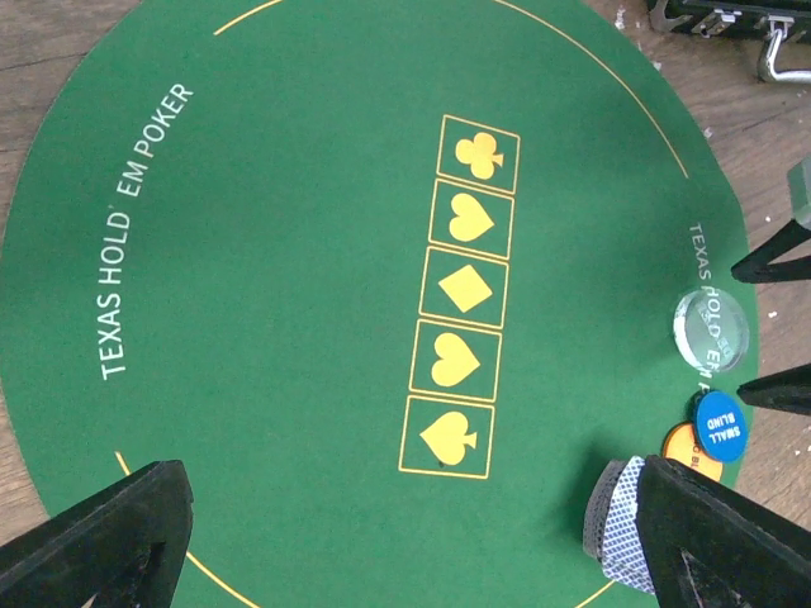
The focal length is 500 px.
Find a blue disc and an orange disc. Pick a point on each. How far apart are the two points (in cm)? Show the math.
Blue disc: pixel (722, 431), depth ≈ 34.2 cm
Orange disc: pixel (682, 449), depth ≈ 33.4 cm
Gap across the image ≈ 3.4 cm
Depth gap = 34.2 - 33.4 = 0.8 cm
Total distance = √(gap across the image² + depth gap²) = √(3.4² + 0.8²) = 3.5 cm
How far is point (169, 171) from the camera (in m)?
0.27
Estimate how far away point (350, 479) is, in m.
0.27
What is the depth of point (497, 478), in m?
0.30
